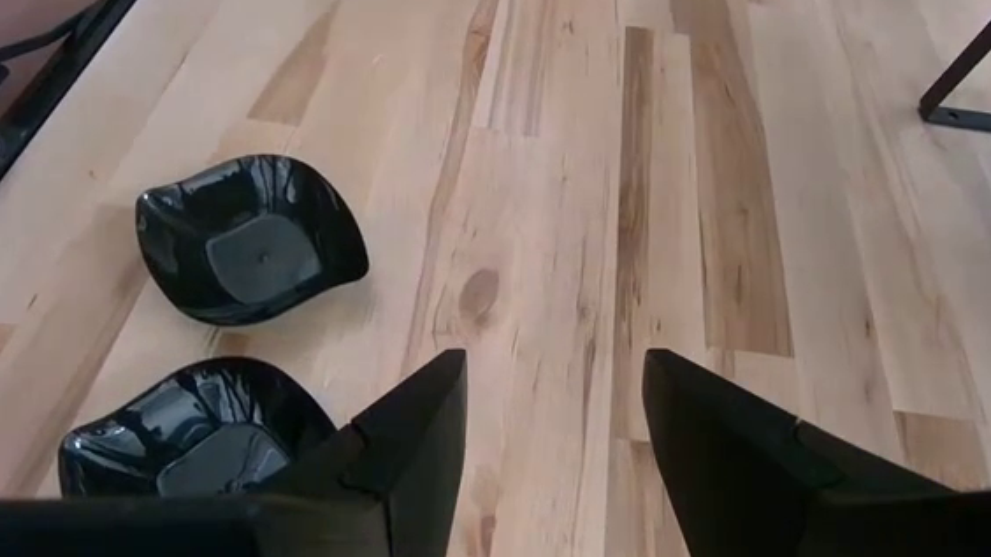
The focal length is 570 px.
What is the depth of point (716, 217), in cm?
31.1
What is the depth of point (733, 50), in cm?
38.4
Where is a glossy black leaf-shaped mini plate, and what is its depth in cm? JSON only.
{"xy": [246, 229], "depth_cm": 27.8}
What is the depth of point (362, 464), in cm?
6.3
